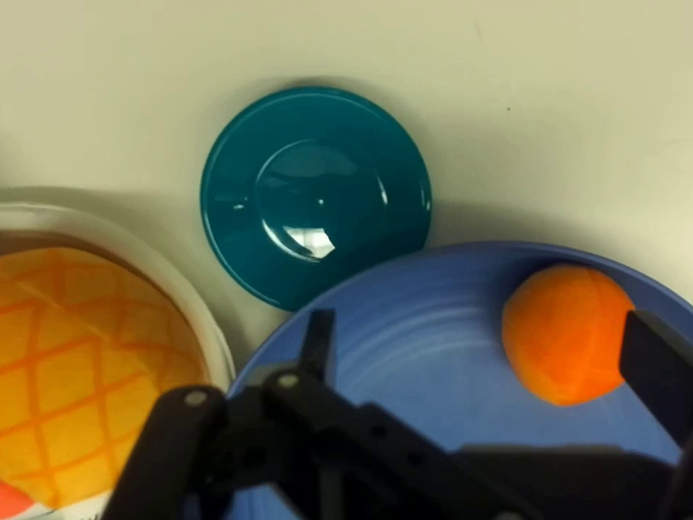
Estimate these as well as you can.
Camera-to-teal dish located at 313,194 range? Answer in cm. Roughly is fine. around 24 centimeters
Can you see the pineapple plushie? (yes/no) yes
